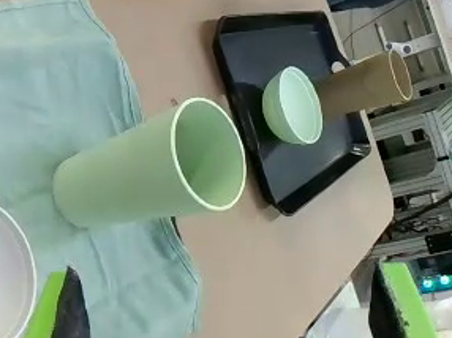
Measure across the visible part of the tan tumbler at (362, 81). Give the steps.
Actual size ≈ 7.6 cm
Endpoints: (359, 62), (368, 109)
Size in the image = √((368 - 359)² + (109 - 62)²) = 48 px
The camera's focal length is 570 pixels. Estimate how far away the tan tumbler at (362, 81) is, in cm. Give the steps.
Depth = focal length · actual size / size in the image = 570 · 7.6 / 48 = 90.2 cm
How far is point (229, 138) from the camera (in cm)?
46.8
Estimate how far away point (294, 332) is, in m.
0.754
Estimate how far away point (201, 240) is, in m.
0.650
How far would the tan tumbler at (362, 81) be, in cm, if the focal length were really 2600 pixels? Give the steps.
Depth = focal length · actual size / size in the image = 2600 · 7.6 / 48 = 411.7 cm
